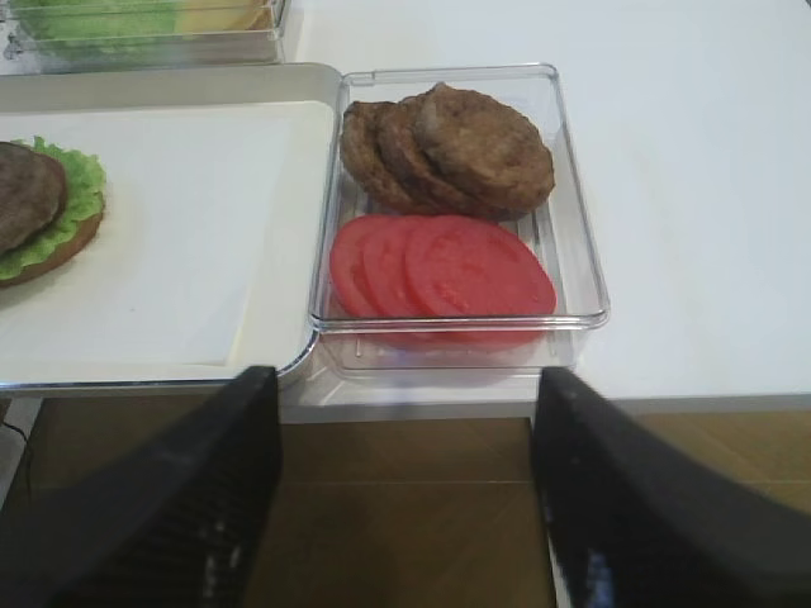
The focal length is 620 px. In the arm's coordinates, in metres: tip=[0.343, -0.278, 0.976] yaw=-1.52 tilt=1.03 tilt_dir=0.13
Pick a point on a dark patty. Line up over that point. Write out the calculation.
Dark patty: pixel (32, 184)
Where the gripper would land: (454, 586)
Error right in the image ≈ -0.218 m
Error up in the image ≈ 0.196 m
Image right, in the arm's axes = (cos(yaw), sin(yaw)) = (cos(-1.52), sin(-1.52)) = (0.051, -0.999)
Image up, in the arm's axes = (-sin(yaw), cos(yaw)) = (0.999, 0.051)
Move = error right · image right + error up · image up = -0.218 · (0.051, -0.999) + 0.196 · (0.999, 0.051) = (0.185, 0.228) m
New position = tip + move = (0.343, -0.278) + (0.185, 0.228) = (0.528, -0.050) m
Distance to move = √(0.185² + 0.228²) = 0.294 m
Lined up already (within 0.02 m)? 0.294 ≥ 0.02, so no
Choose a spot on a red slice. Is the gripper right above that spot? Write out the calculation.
Red slice: pixel (347, 275)
Where the gripper would land: (454, 586)
Error right in the image ≈ -0.043 m
Error up in the image ≈ 0.132 m
Image right, in the arm's axes = (cos(yaw), sin(yaw)) = (cos(-1.52), sin(-1.52)) = (0.051, -0.999)
Image up, in the arm's axes = (-sin(yaw), cos(yaw)) = (0.999, 0.051)
Move = error right · image right + error up · image up = -0.043 · (0.051, -0.999) + 0.132 · (0.999, 0.051) = (0.130, 0.050) m
New position = tip + move = (0.343, -0.278) + (0.130, 0.050) = (0.473, -0.228) m
Distance to move = √(0.130² + 0.050²) = 0.139 m
Lined up (within 0.02 m)? 0.139 ≥ 0.02, so no
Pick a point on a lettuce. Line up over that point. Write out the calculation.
Lettuce: pixel (83, 170)
Where the gripper would land: (454, 586)
Error right in the image ≈ -0.215 m
Error up in the image ≈ 0.234 m
Image right, in the arm's axes = (cos(yaw), sin(yaw)) = (cos(-1.52), sin(-1.52)) = (0.051, -0.999)
Image up, in the arm's axes = (-sin(yaw), cos(yaw)) = (0.999, 0.051)
Move = error right · image right + error up · image up = -0.215 · (0.051, -0.999) + 0.234 · (0.999, 0.051) = (0.223, 0.227) m
New position = tip + move = (0.343, -0.278) + (0.223, 0.227) = (0.566, -0.051) m
Distance to move = √(0.223² + 0.227²) = 0.318 m
Lined up already (within 0.02 m)? 0.318 ≥ 0.02, so no
